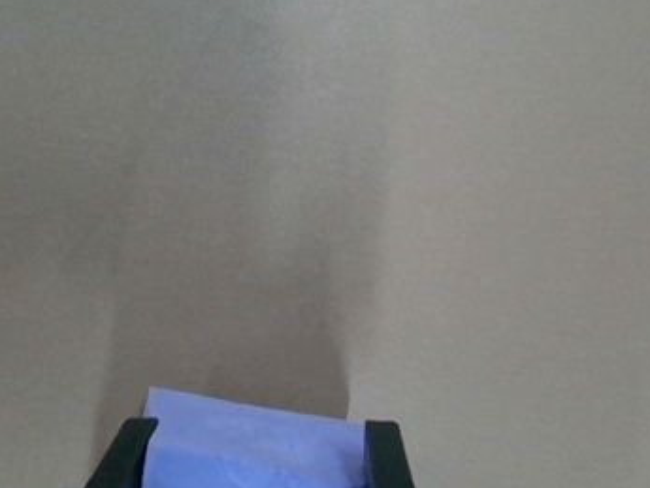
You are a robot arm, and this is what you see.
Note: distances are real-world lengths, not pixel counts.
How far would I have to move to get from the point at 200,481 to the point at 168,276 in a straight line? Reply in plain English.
The direct distance between the point at 200,481 and the point at 168,276 works out to 81 millimeters.

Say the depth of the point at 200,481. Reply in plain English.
The distance between the lens and the point at 200,481 is 136 millimeters.

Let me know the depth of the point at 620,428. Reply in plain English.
The point at 620,428 is at a depth of 230 millimeters.

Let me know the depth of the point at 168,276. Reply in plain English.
Looking through the camera, the point at 168,276 is about 206 millimeters away.

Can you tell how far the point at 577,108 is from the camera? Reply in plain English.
The point at 577,108 sits 231 millimeters from the camera.

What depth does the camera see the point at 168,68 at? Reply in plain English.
The distance from the camera to the point at 168,68 is 207 millimeters.

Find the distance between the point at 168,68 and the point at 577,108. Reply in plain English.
The real-world distance between the point at 168,68 and the point at 577,108 is approximately 127 millimeters.

